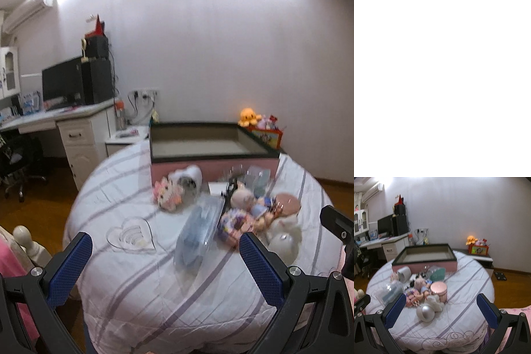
Question: Depth check: is the point at (x=123, y=102) in front of the striped white cloth seen at (x=140, y=289) from the camera's point of view? True or false?
Answer: false

Question: How far off is the pink block toy seen at (x=168, y=193) from whoever took this picture?
Answer: 275 mm

Question: For this image, determine the depth of the monitor seen at (x=62, y=82).
Answer: 1222 mm

Question: Let me know whether the point at (x=131, y=109) is farther from the camera than 800 mm. True or false?
Answer: true

Question: What's the distance to the office chair seen at (x=16, y=162) from the camera position?
Answer: 1147 mm

Question: please estimate depth for the point at (x=238, y=151)
Answer: 474 mm

Question: what is distance of the point at (x=23, y=263) to the camera
Answer: 341 mm

Question: ok so the point at (x=210, y=311) and the point at (x=65, y=132), which one is further away from the camera in this shot
Answer: the point at (x=65, y=132)

